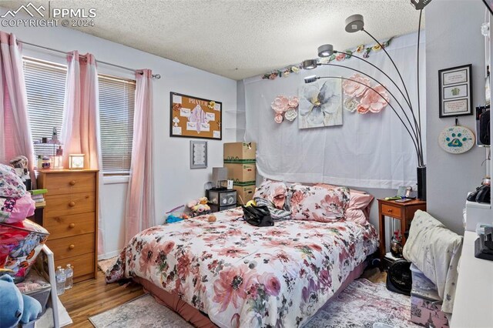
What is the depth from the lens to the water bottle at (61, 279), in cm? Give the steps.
Edges: (60, 266), (61, 294)
True size parallel to the image plane ~ 25.9 cm
Apparent size = sqrt((61 - 60)**2 + (294 - 266)**2) = 28 px
Focal length ~ 250 px
Distance from the camera = focal length * true size / apparent size = 250 * 25.9 / 28 = 231.2 cm
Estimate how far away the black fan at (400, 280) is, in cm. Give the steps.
Edges: (399, 260), (399, 293)
True size parallel to the image plane ~ 30.7 cm
Apparent size = 293 - 260 = 33 px
Distance from the camera = focal length * true size / apparent size = 250 * 30.7 / 33 = 232.6 cm
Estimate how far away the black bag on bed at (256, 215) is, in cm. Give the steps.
Edges: (243, 218), (272, 218)
True size parallel to the image plane ~ 31.7 cm
Apparent size = 272 - 243 = 29 px
Distance from the camera = focal length * true size / apparent size = 250 * 31.7 / 29 = 273.3 cm
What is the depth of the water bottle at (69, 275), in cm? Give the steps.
Edges: (69, 263), (68, 289)
True size parallel to the image plane ~ 24.3 cm
Apparent size = sqrt((69 - 68)**2 + (289 - 263)**2) = 26 px
Distance from the camera = focal length * true size / apparent size = 250 * 24.3 / 26 = 233.7 cm
